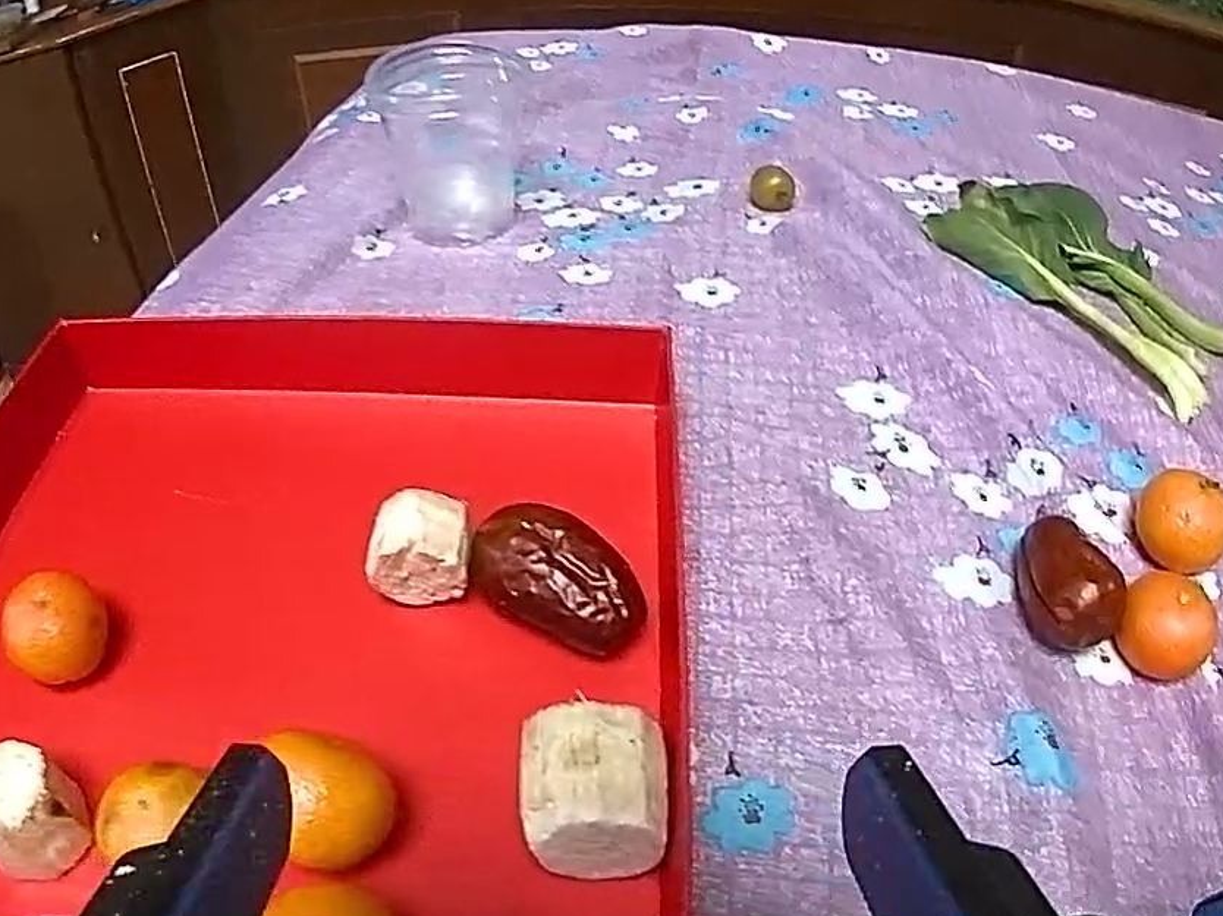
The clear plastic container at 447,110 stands 82 mm high.
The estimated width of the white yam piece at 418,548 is 27 mm.
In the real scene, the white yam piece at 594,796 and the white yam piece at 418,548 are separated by 88 mm, point to point.
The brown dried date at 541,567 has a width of 31 mm.
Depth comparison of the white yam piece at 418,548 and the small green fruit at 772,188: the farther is the small green fruit.
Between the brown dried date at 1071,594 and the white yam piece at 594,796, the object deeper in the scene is the brown dried date.
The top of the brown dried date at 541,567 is 31 mm above the table.
